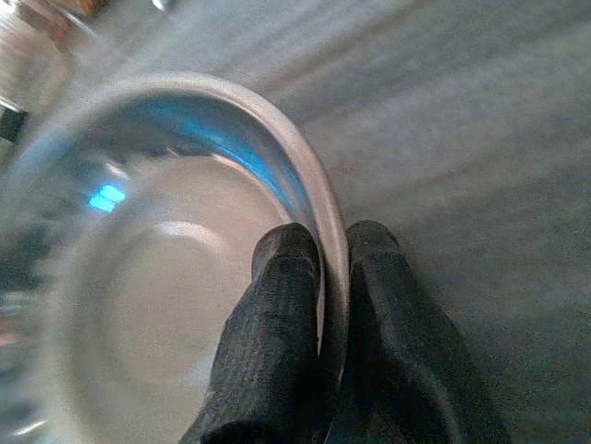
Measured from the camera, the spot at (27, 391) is 14.4 cm away.
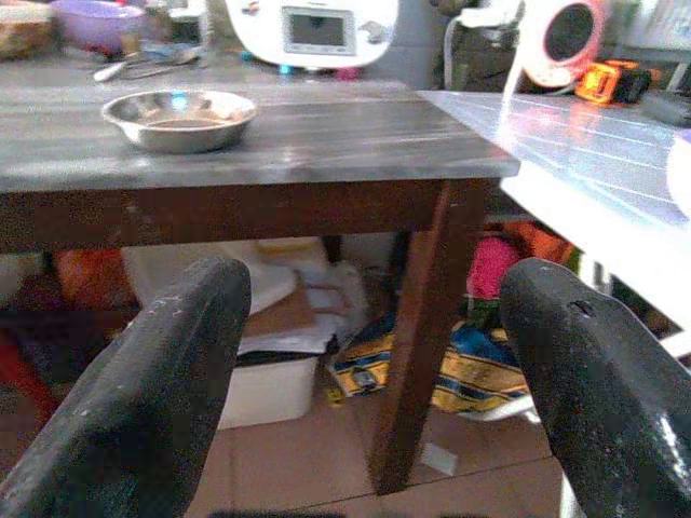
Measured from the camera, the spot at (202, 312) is 7.4 cm away.
